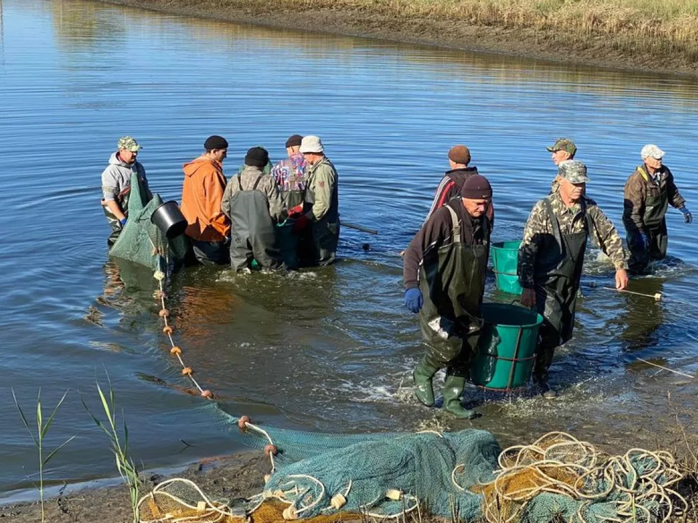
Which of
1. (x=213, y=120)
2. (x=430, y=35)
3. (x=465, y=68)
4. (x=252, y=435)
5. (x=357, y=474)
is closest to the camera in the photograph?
(x=357, y=474)

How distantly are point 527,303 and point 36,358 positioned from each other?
4.69m

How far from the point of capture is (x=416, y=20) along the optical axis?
42.2 metres

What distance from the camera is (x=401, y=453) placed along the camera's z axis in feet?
21.0

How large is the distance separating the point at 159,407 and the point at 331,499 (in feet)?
9.56

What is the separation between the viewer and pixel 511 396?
8.86 metres

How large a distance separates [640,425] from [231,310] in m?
4.84

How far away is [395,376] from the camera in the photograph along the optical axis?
9321 mm

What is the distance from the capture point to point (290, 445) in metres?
7.39

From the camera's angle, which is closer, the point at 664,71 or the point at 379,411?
the point at 379,411

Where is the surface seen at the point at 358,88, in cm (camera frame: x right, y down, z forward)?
(27, -490, 2833)

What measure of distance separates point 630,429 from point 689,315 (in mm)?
3677

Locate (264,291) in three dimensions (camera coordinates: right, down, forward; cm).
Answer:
(-101, 35, 1190)

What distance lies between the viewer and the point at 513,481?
6291 mm

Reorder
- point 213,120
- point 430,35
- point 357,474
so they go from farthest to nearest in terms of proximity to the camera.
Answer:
point 430,35
point 213,120
point 357,474

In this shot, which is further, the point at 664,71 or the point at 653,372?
the point at 664,71

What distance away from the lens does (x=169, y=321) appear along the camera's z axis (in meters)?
10.9

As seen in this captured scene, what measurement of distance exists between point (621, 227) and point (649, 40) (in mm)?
22852

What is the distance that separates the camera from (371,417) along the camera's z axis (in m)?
8.41

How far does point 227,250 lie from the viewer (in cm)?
1277

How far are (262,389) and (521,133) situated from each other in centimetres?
1429

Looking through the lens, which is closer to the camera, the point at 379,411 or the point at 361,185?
the point at 379,411

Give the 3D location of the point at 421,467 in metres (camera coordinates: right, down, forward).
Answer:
(0.47, 1.33, 6.43)
